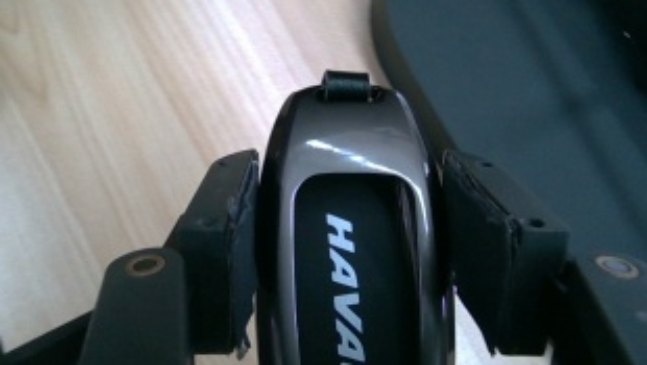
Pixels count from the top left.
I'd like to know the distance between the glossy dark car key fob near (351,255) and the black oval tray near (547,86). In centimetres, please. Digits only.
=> 22.9
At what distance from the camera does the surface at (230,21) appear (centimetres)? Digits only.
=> 24.2
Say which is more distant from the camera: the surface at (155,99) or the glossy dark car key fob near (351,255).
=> surface at (155,99)
